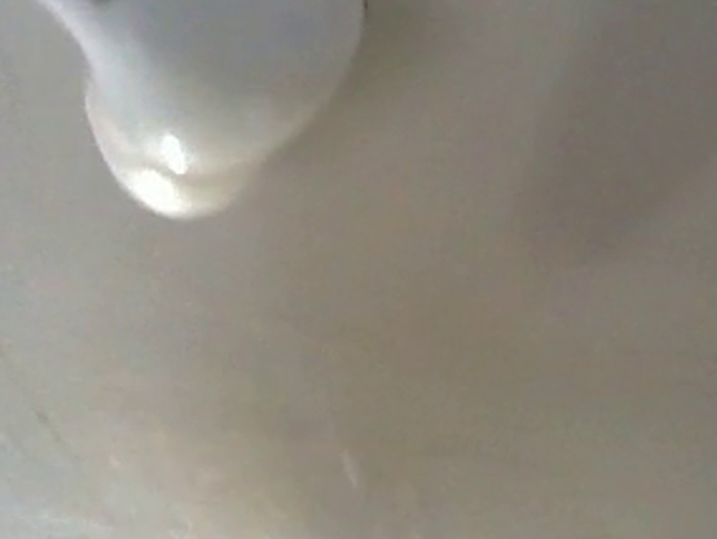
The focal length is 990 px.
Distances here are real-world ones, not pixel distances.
The distance separating the spot at pixel 610,36 and the spot at pixel 423,227 is roughly 2.1 cm.
The camera sees the spot at pixel 413,313 at a depth of 8.1 cm.
From where the picture was taken, the spot at pixel 647,84 is about 6.3 cm away.
The photo places the spot at pixel 423,227 at a depth of 7.6 cm.
The estimated distance from the spot at pixel 562,384 to the spot at pixel 647,84 is 2.8 cm.
